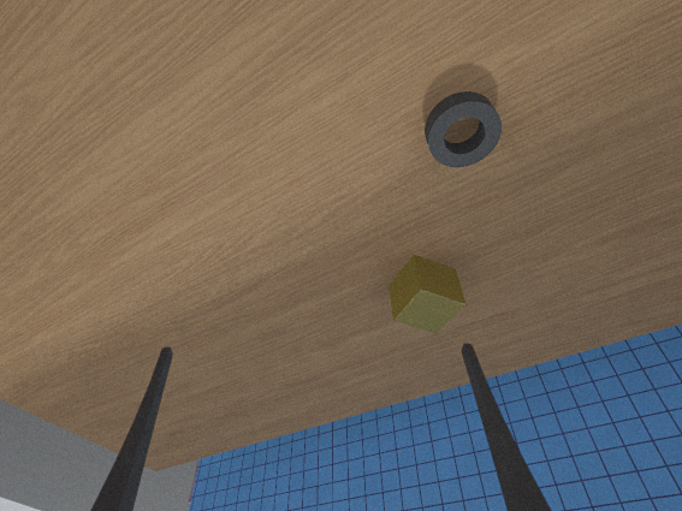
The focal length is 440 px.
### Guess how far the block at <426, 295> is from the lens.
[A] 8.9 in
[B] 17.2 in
B

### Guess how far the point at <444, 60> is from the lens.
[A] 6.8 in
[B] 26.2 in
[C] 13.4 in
C

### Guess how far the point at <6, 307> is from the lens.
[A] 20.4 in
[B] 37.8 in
A

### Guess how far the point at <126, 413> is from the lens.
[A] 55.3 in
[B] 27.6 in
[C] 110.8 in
B

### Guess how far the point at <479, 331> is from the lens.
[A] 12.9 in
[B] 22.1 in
B

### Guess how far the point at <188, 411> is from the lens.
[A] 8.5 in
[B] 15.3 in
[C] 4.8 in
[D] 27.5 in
D

